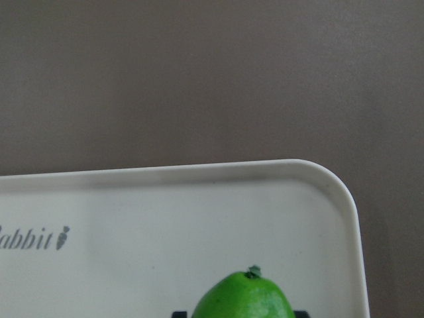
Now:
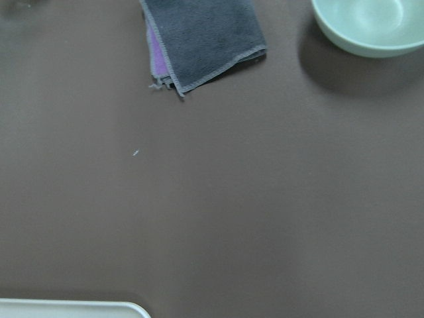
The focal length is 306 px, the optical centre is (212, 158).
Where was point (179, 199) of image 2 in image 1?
[364, 16]
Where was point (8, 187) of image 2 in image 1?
[85, 35]
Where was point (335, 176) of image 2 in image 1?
out of view
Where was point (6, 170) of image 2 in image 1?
[82, 15]
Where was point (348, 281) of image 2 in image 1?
out of view
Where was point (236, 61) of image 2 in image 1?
out of view
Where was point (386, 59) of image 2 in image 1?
out of view
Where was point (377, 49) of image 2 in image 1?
out of view
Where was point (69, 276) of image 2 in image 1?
[180, 141]
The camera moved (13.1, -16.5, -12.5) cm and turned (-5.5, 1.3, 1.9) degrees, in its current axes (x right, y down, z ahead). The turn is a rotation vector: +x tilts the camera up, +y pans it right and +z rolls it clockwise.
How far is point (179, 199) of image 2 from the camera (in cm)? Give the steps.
Match in image 1: (364, 16)
Lens distortion: small
Without the rotation = (364, 16) rotated by (5.5, -1.3, -1.9) degrees = (358, -25)
Disparity in y = -25 − 199 = -224 px
Pixels from centre = -25 − 158 = -183 px
Depth = (focal length × move down − pixels from centre × move ahead) ÷ disparity = (306 × (-16.5) − (-183) × (-12.5)) ÷ (-224) = (-5049 − 2287.5) ÷ (-224) = -7336.5 ÷ (-224) = 32.8 cm
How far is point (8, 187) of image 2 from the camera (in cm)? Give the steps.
Match in image 1: (85, 35)
Lens distortion: small
Without the rotation = (85, 35) rotated by (5.5, -1.3, -1.9) degrees = (66, 3)
Disparity in y = 3 − 187 = -184 px
Pixels from centre = 3 − 158 = -155 px
Depth = (focal length × move down − pixels from centre × move ahead) ÷ disparity = (306 × (-16.5) − (-155) × (-12.5)) ÷ (-184) = (-5049 − 1937.5) ÷ (-184) = -6986.5 ÷ (-184) = 38.0 cm
